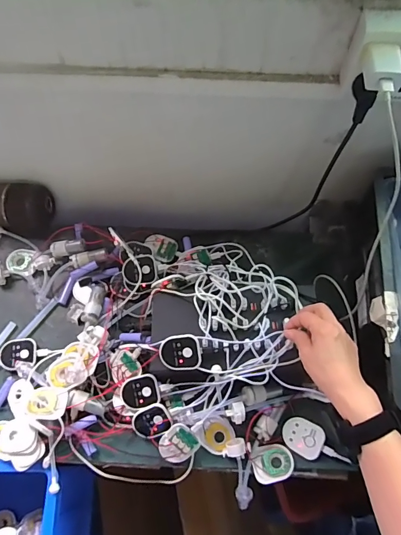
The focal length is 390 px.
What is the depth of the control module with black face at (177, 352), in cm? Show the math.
Edge pixels: (158, 352), (201, 352)
True size: about 6.1 cm
Apparent size = 201 - 158 = 43 px
Depth = focal length * true size / apparent size = 390 * 6.1 / 43 = 55.3 cm
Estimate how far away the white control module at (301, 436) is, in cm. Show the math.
Edge pixels: (282, 427), (323, 448)
True size: about 6.5 cm
Apparent size = sqrt((323 - 282)^2 + (448 - 427)^2) = 46 px
Depth = focal length * true size / apparent size = 390 * 6.5 / 46 = 55.1 cm
